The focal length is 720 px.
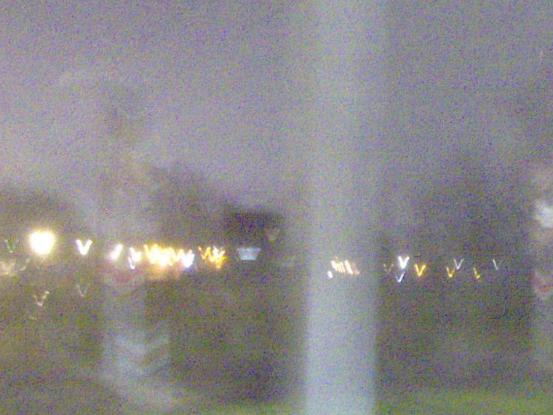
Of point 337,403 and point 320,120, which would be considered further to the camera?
point 337,403

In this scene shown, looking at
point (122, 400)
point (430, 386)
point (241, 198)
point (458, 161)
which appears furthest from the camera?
point (241, 198)

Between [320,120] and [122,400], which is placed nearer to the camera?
[320,120]

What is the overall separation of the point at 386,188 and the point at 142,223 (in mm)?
41555

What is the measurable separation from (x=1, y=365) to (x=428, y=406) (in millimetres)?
6409

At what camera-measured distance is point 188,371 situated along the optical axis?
35.4ft

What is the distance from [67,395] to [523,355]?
863 centimetres

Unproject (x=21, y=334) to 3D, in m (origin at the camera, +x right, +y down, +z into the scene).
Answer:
(-5.21, 2.55, 15.50)

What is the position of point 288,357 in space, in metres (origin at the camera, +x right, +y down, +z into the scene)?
(0.22, 2.58, 12.82)

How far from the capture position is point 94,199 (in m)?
9.77

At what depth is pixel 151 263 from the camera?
985 centimetres

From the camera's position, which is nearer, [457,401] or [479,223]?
[457,401]

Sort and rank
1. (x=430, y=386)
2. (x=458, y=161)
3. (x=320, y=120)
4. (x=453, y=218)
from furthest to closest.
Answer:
(x=458, y=161)
(x=453, y=218)
(x=430, y=386)
(x=320, y=120)

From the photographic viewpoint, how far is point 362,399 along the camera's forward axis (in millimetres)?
8709

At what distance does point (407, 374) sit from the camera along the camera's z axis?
10.7 m

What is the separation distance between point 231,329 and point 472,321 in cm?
649

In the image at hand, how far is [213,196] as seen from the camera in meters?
50.4

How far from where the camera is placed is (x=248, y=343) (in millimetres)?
15613

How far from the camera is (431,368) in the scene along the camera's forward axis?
462 inches

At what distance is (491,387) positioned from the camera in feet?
31.7

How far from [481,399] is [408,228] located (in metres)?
38.4

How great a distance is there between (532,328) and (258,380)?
992 centimetres

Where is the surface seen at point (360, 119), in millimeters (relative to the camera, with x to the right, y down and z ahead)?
(499, -491, 4266)
